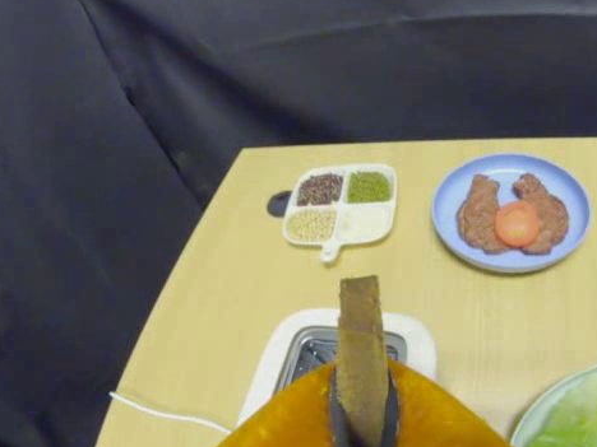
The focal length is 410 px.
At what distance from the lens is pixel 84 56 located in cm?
68.2

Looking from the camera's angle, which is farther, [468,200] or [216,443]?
[468,200]

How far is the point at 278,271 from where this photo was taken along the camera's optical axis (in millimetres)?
553

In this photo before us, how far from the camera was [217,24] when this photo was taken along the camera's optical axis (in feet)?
2.16

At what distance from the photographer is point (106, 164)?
0.81 meters

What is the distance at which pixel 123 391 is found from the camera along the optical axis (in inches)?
18.42

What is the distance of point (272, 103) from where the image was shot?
779 millimetres

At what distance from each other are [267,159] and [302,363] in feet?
1.75

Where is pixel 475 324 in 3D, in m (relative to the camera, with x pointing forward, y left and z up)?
(0.410, -0.188, -0.132)

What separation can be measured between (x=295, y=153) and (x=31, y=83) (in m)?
0.56

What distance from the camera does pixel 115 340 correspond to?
3.001 feet

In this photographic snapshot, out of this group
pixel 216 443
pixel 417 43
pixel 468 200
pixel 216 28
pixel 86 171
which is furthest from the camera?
pixel 86 171

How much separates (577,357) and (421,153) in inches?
17.19

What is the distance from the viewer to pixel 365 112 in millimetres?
744

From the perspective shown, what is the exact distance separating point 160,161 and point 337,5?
56.4 centimetres

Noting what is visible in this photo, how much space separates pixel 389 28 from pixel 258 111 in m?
0.33

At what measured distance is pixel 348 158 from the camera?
2.244 feet

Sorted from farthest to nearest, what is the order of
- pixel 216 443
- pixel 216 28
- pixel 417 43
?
pixel 216 28, pixel 417 43, pixel 216 443

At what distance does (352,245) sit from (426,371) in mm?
315

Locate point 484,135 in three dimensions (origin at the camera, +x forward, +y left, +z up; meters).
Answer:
(0.710, -0.351, 0.190)

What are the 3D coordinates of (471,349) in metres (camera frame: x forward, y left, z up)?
(0.392, -0.176, -0.160)

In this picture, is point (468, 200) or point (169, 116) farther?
point (169, 116)

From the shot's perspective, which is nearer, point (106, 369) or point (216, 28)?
point (216, 28)
